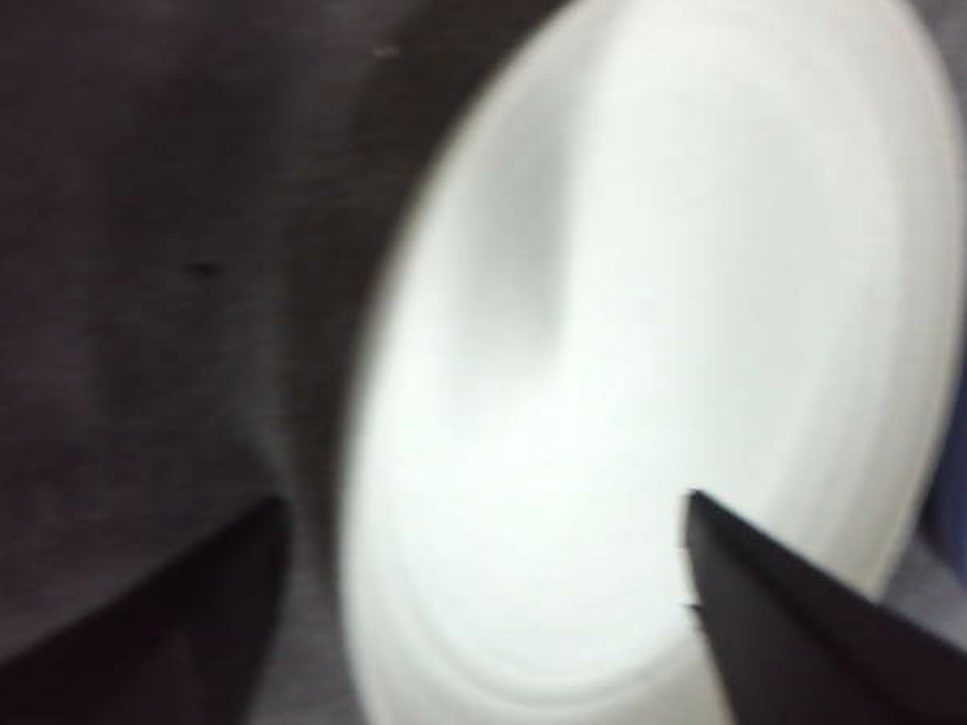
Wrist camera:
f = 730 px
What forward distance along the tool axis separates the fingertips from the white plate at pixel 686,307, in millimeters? 67
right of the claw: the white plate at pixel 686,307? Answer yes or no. yes
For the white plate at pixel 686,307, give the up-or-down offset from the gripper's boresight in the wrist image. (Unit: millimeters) 15 up
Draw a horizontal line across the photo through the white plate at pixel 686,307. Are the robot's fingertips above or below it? below
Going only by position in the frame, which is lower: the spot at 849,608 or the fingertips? the spot at 849,608
